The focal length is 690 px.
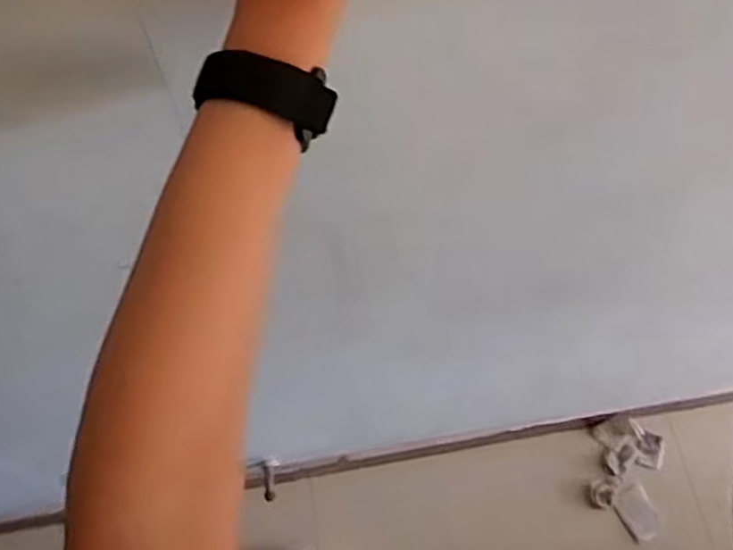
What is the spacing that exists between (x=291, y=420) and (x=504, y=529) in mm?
530

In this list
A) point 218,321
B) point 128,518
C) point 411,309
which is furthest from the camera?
point 411,309

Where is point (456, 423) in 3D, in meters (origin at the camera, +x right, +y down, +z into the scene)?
(0.173, 0.286, 1.323)

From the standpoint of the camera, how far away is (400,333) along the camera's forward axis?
128.0cm

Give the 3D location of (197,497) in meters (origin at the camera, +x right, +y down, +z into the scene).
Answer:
(-0.064, 0.085, 0.269)

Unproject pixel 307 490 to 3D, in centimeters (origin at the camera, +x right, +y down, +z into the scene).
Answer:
(-12.2, 45.0, 145.7)

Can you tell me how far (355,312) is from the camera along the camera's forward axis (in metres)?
1.294

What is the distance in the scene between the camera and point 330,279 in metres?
1.278

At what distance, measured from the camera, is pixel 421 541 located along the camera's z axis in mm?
1487

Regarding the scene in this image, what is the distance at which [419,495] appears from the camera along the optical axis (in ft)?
4.897

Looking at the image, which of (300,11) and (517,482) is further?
(517,482)

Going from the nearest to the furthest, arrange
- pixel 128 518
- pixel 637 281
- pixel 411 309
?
pixel 128 518, pixel 637 281, pixel 411 309

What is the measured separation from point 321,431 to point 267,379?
150 mm

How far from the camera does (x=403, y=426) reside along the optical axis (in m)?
1.354

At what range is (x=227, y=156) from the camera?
29.8 cm

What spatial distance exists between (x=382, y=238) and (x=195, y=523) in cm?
96.6

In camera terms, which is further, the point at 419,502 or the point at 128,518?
the point at 419,502

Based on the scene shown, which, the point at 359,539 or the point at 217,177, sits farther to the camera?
the point at 359,539

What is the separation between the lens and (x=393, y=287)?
124.3cm

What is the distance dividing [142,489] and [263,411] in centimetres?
111.1

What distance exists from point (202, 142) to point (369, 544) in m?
1.340

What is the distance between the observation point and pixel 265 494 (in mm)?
1338

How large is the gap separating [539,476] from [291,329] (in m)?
0.624
